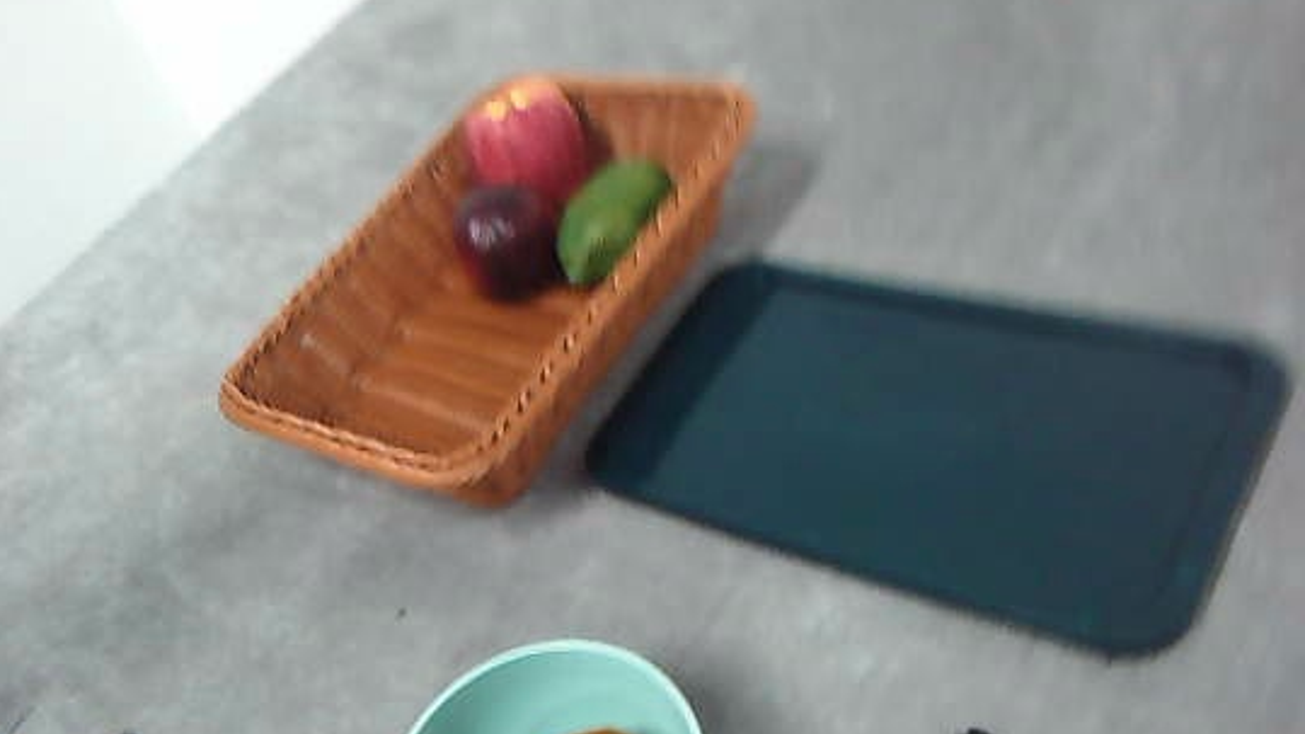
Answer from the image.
to get centred horizontally in the frame, the brown wicker basket at (407, 364) needs to go right.
To place the brown wicker basket at (407, 364) at the flat dark teal plate at (943, 449), the robot would have to move it horizontally to the right in the image.
